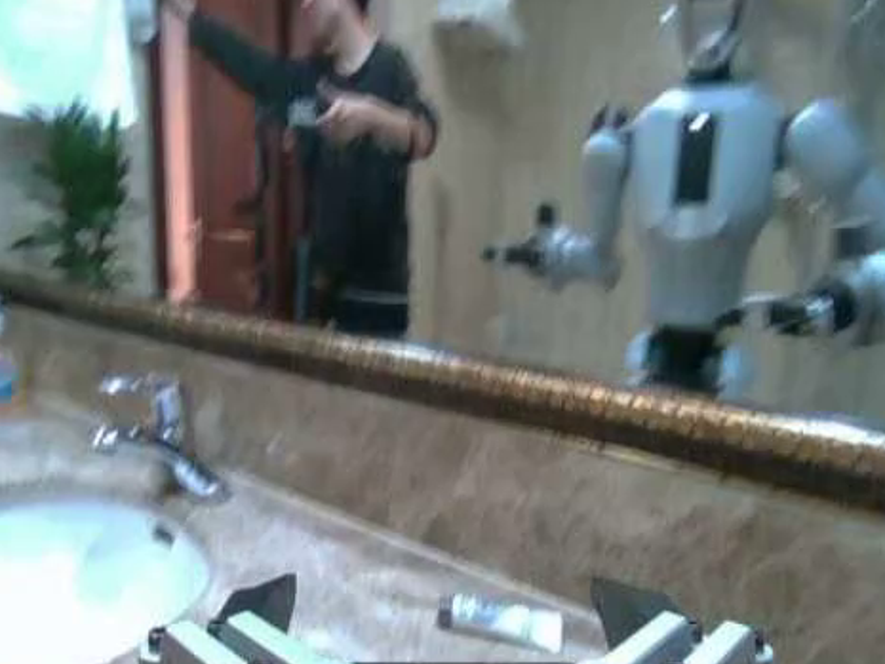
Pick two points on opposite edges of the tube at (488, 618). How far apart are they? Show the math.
Real size ≈ 11.9 cm
Opposite edges: (438, 608), (561, 633)
Apparent size = √((561 - 438)² + (633 - 608)²) = 126 px
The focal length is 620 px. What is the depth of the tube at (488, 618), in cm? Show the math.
Depth = focal length × real size / apparent size = 620 × 11.9 / 126 = 58.6 cm
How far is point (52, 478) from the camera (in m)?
0.895
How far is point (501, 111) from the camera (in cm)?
320.5
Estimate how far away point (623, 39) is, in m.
2.886
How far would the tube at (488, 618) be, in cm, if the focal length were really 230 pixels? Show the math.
Depth = focal length × real size / apparent size = 230 × 11.9 / 126 = 21.7 cm
